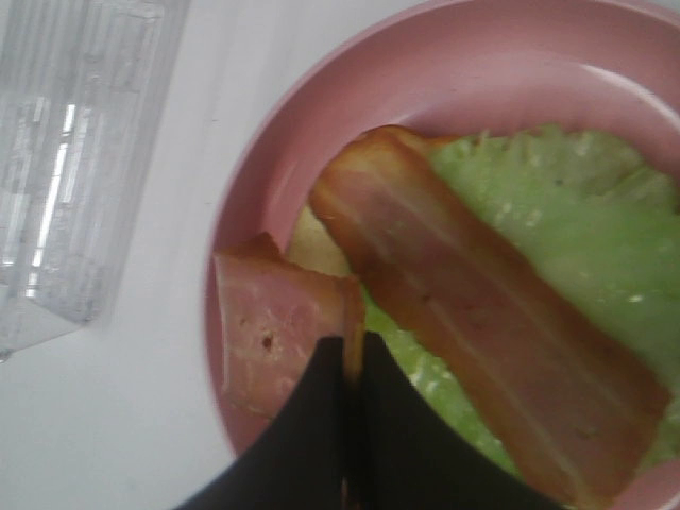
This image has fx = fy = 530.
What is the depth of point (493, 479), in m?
0.066
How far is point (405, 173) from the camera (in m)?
0.174
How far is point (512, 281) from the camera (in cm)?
15.9
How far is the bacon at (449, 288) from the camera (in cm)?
16.0
